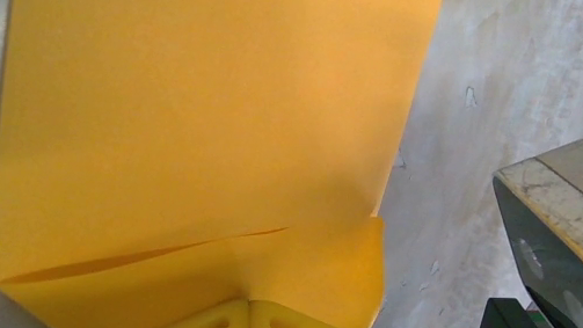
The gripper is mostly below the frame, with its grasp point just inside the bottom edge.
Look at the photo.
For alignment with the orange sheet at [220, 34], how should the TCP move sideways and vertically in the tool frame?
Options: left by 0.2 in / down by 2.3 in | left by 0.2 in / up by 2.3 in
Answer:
left by 0.2 in / up by 2.3 in
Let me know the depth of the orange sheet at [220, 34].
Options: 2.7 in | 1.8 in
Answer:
2.7 in
